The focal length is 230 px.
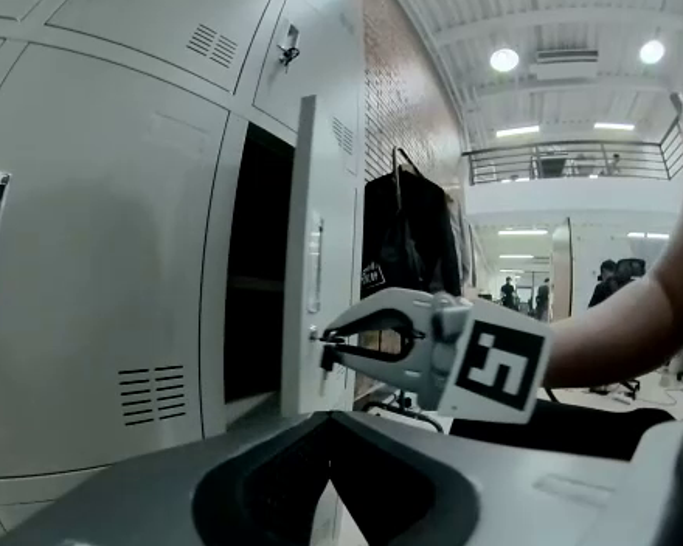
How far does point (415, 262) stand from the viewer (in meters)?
0.840

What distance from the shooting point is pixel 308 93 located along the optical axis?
399 mm

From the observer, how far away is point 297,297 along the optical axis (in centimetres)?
19.9

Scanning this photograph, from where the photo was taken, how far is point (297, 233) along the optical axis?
20.7cm

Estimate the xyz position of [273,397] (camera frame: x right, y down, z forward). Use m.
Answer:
(-0.128, 0.233, 0.391)

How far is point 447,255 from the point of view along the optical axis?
2.809ft

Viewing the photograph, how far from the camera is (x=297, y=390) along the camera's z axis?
186mm

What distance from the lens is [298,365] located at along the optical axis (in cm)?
18.9

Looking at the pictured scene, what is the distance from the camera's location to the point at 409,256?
0.840 metres

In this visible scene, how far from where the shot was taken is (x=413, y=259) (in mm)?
840
